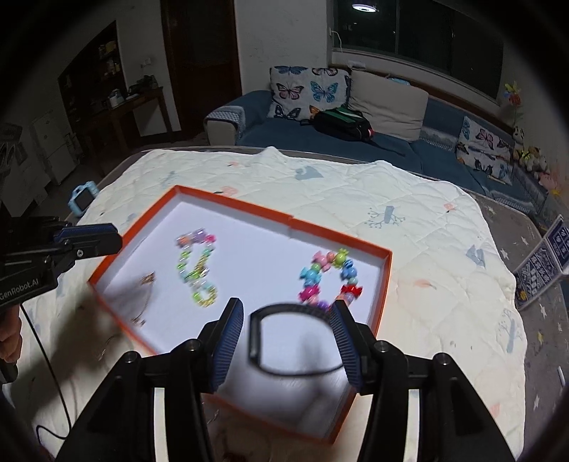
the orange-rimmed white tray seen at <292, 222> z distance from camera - 24.0 centimeters.
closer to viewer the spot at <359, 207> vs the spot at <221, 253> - The spot at <221, 253>.
